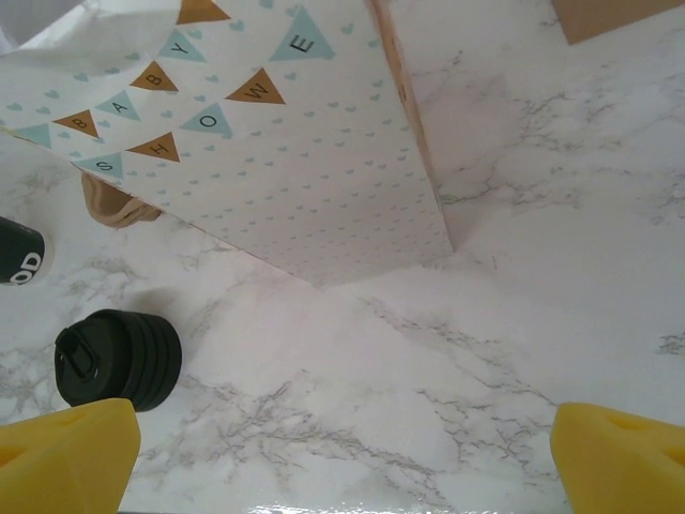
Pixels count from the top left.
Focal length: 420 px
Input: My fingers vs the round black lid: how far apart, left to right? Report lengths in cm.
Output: 20.7 left
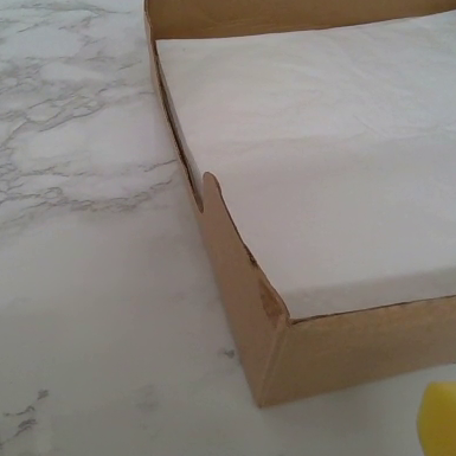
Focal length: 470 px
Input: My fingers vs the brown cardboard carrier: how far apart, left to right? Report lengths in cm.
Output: 2.8 right
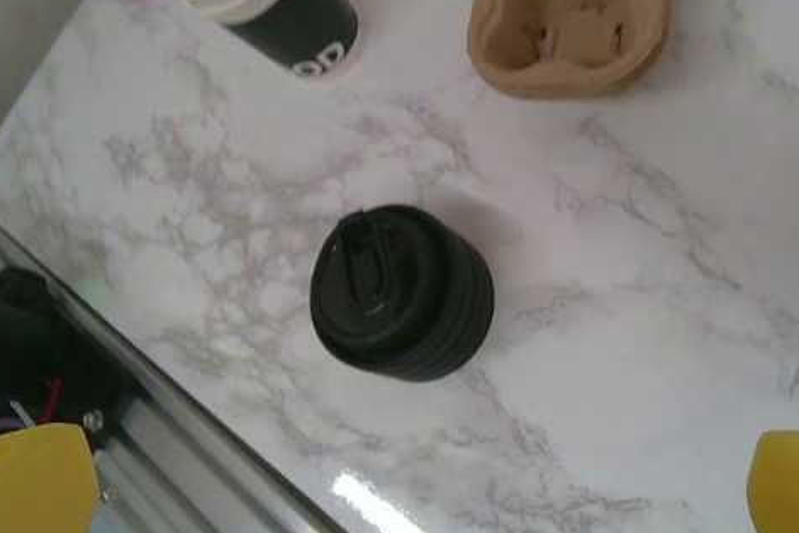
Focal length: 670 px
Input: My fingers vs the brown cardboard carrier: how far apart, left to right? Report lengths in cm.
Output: 8.8 right
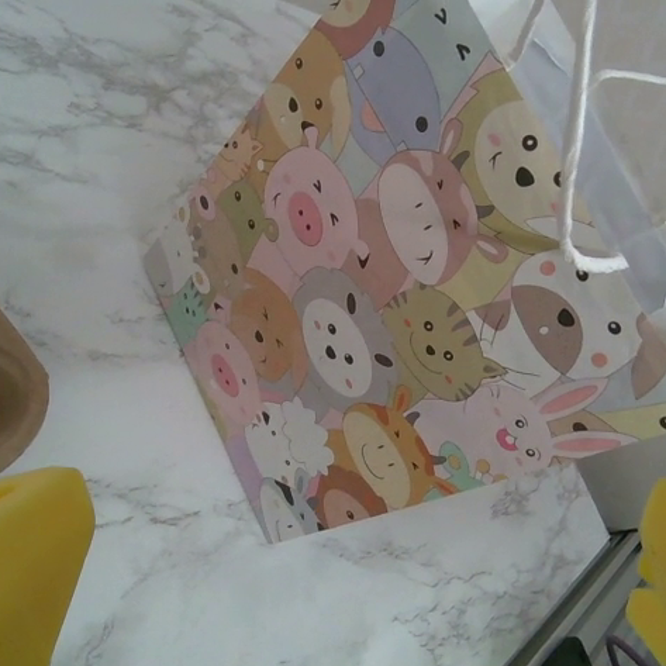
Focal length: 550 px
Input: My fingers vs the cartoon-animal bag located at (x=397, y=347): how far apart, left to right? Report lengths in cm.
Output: 1.2 right
